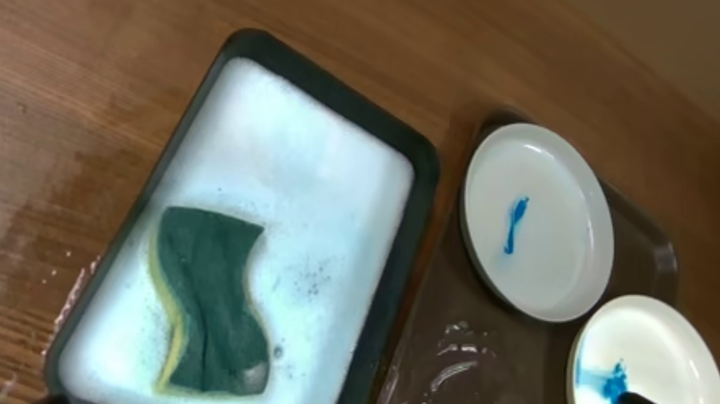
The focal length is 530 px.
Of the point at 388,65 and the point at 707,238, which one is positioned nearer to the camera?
the point at 388,65

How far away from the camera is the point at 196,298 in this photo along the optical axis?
1.051 ft

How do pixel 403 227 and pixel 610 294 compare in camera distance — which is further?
pixel 610 294

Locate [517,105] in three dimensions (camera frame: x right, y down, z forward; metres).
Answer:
(0.157, -0.097, 0.542)

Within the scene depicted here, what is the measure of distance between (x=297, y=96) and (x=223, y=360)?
205 mm

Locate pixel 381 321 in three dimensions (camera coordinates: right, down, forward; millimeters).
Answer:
(16, 91, 400)

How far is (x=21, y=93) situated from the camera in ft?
1.073

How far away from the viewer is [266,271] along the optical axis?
0.365 metres

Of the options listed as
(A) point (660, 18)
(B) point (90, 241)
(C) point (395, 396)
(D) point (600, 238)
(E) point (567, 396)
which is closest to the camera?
(B) point (90, 241)

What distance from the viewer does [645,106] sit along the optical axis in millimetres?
650

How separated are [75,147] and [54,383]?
0.145 meters

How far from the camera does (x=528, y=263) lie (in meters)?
0.488

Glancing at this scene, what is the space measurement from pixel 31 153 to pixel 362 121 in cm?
23.7

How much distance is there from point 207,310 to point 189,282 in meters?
0.020

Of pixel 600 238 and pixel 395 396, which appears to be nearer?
pixel 395 396

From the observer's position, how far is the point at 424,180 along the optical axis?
1.489 ft

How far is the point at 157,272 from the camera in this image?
322 mm

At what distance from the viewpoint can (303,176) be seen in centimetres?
39.8

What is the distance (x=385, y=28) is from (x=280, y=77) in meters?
0.127

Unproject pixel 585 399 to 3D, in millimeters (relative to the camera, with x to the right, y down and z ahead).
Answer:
(205, 180, 474)

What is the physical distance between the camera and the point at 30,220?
1.014 feet

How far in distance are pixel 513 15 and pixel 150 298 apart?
46.4 cm

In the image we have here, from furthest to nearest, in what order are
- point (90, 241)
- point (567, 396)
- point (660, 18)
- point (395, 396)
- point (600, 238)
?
point (660, 18) > point (600, 238) > point (567, 396) > point (395, 396) > point (90, 241)
